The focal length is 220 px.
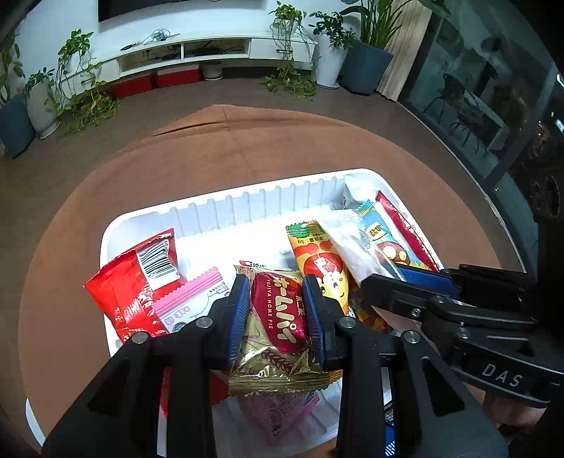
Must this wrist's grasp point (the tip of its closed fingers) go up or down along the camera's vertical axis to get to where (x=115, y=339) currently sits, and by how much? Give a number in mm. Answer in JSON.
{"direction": "down", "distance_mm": 36}

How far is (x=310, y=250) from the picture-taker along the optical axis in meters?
0.146

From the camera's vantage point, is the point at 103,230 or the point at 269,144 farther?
the point at 269,144

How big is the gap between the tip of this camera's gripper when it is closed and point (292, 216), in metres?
0.089

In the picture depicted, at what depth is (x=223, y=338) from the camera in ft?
0.231

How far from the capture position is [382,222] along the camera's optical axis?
0.173 metres

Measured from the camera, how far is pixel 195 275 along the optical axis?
15.8 cm

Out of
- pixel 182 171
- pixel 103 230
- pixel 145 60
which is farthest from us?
pixel 145 60

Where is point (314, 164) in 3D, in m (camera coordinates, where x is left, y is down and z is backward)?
(-0.045, -0.075, -0.258)

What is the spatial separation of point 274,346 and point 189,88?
1669mm

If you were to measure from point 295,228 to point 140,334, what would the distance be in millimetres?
121

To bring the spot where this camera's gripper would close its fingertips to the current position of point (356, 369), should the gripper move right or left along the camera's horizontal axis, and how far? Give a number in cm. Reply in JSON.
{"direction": "right", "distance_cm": 2.5}

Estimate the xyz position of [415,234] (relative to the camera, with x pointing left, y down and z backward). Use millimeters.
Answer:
(-127, 8, -172)

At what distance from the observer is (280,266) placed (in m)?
0.176

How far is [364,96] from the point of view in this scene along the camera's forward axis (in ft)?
5.718

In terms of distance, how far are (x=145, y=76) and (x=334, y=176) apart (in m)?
1.679

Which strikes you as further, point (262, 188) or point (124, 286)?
point (262, 188)

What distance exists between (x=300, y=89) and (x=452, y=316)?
170.8cm

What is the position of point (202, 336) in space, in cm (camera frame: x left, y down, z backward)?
(2.7, 3.9, -6.8)

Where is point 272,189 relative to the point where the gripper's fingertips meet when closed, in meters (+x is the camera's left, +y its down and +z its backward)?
(0.003, -0.065, -0.052)

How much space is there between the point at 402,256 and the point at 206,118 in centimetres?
28.4

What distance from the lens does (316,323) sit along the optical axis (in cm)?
8.0

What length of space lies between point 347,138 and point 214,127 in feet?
0.644

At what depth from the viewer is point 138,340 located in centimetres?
6.1

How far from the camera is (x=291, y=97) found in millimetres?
1356

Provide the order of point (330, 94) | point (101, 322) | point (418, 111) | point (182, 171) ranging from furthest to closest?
point (418, 111) → point (330, 94) → point (182, 171) → point (101, 322)

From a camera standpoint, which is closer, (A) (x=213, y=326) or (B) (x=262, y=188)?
(A) (x=213, y=326)
